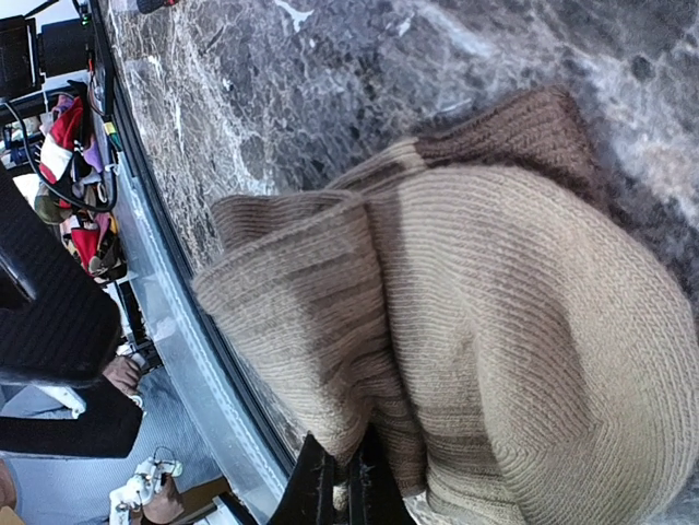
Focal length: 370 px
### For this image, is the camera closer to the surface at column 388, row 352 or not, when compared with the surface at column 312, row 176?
Yes

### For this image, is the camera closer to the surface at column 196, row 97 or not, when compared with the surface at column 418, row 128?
No

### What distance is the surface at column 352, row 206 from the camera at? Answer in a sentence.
Relative to the camera, the surface at column 352, row 206 sits at a depth of 7.1 centimetres.

